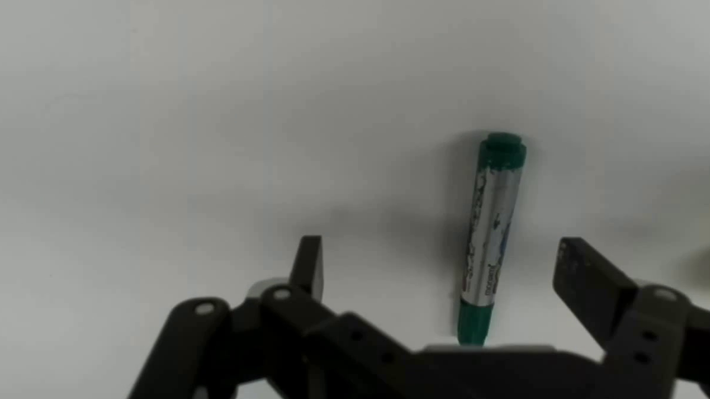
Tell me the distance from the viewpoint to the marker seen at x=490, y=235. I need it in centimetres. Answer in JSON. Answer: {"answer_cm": 20.1}
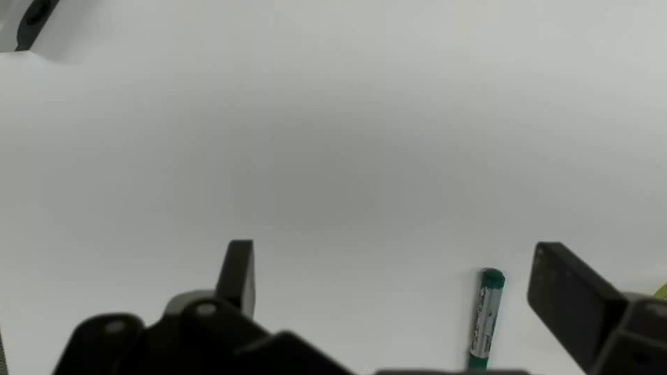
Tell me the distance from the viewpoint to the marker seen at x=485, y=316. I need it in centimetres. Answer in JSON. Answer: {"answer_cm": 47.7}
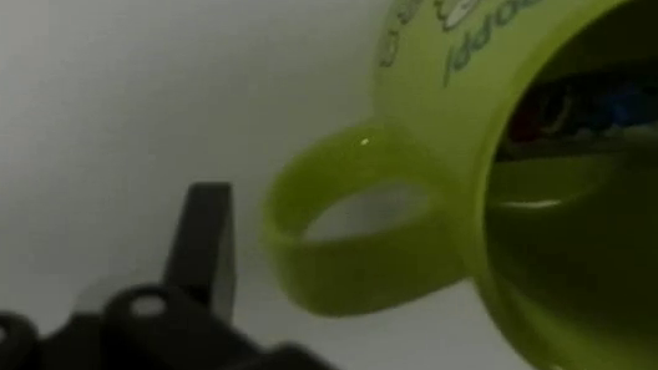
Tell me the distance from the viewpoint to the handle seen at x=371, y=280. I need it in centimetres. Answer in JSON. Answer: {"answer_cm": 19.1}
